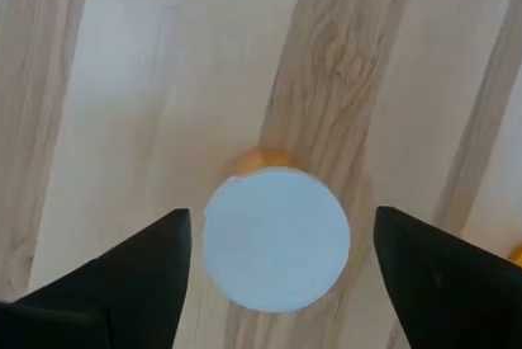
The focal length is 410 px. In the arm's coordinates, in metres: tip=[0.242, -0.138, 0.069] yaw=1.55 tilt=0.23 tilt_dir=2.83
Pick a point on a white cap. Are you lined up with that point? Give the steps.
White cap: pixel (276, 239)
Where the gripper would land: (280, 212)
Gap right in the picture ≈ -0.002 m
Gap up in the picture ≈ -0.008 m
Picture right, in the arm's axes = (cos(yaw), sin(yaw)) = (cos(1.55), sin(1.55)) = (0.021, 1.000)
Picture up, in the arm's axes = (-sin(yaw), cos(yaw)) = (-1.000, 0.021)
Move = gap right · picture right + gap up · picture up = -0.002 · (0.021, 1.000) + (-0.008) · (-1.000, 0.021) = (0.008, -0.002) m
New position = tip + move = (0.242, -0.138) + (0.008, -0.002) = (0.250, -0.140) m
Distance to move = √(0.008² + (-0.002)²) = 0.008 m
Lined up (within 0.02 m)? 0.008 < 0.02, so yes
